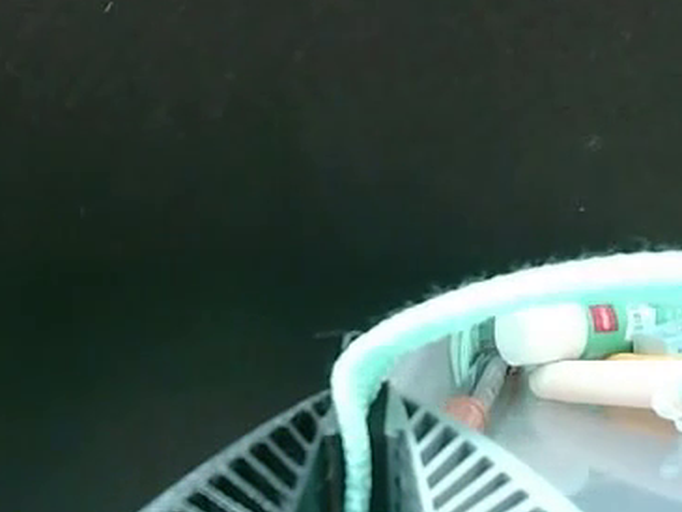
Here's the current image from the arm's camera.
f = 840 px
1. What's the camera's distance to the spot at (587, 73)?
About 12.0 inches
2. How far does the spot at (227, 141) lie from the point of view of this shot?
About 13.4 inches
3. Let me know the depth of the spot at (419, 133).
About 12.5 inches
4. how far is it the spot at (419, 133) to the spot at (227, 141)
About 3.0 inches
